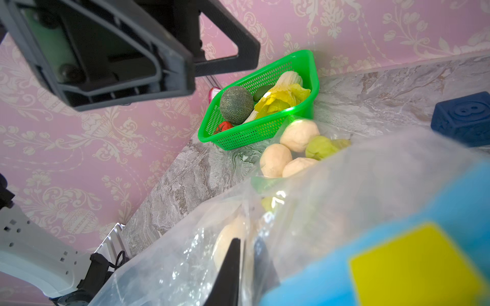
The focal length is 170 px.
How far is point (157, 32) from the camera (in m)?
0.066
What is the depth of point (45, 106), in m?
0.519
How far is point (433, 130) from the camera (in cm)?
30.4
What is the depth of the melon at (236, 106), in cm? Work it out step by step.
Physical span ≈ 10.5 cm
Edge pixels: (222, 95), (249, 115)
Apparent span = √((249 - 222)² + (115 - 95)²) = 34 px
Depth = focal length · physical span / apparent span = 170 · 10.5 / 34 = 52.5 cm
